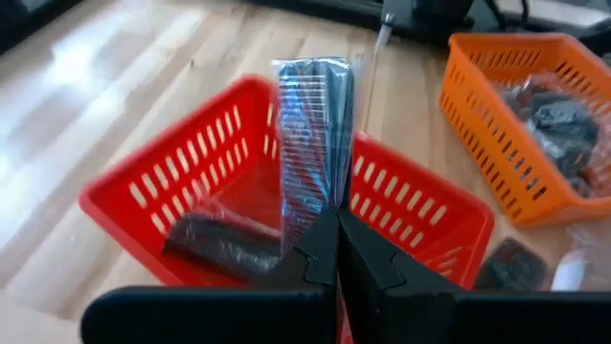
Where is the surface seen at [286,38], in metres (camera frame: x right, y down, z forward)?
(-0.018, -0.121, 0.273)

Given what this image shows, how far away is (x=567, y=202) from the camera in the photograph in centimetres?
16.2

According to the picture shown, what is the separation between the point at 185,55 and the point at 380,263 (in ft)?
0.789

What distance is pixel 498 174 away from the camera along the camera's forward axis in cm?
20.7

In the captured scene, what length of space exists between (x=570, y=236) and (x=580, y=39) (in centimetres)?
25.7

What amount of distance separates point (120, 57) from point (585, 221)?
0.337 metres

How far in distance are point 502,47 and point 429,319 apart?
0.901 feet

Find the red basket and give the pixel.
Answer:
(143, 195)

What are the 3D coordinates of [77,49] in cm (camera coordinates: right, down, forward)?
(-17.9, -9.8, 23.9)

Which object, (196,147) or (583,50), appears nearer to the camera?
(196,147)

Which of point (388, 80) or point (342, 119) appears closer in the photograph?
point (342, 119)

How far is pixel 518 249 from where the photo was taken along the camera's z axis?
0.174 meters

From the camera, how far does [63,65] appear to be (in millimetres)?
227

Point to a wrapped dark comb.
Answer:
(313, 134)

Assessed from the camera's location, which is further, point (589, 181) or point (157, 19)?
point (157, 19)

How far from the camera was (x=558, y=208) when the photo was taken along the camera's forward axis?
0.169 metres

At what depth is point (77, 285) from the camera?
0.145m

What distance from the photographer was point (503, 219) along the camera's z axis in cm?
19.4

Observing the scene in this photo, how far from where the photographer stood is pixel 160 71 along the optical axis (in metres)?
0.234
